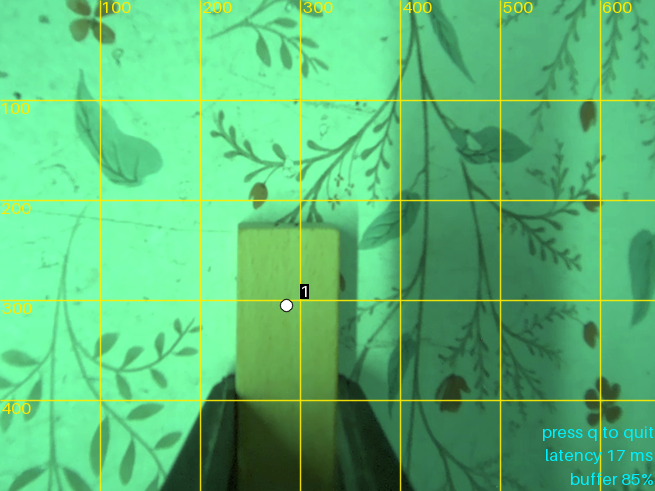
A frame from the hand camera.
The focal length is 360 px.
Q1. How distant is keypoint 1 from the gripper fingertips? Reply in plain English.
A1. Estimated at 0.028 metres.

